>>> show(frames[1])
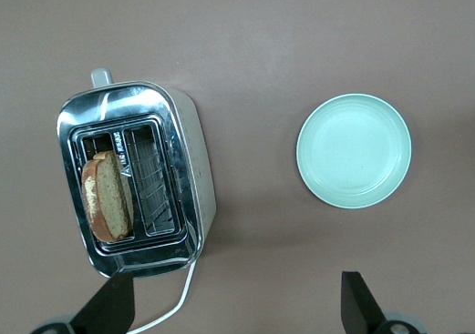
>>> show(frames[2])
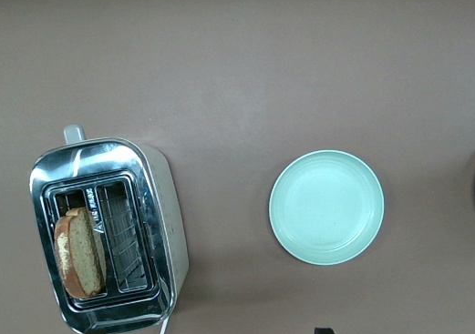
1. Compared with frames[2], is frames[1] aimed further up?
no
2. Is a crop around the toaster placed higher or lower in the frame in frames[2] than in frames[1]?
lower
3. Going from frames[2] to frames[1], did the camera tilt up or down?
down
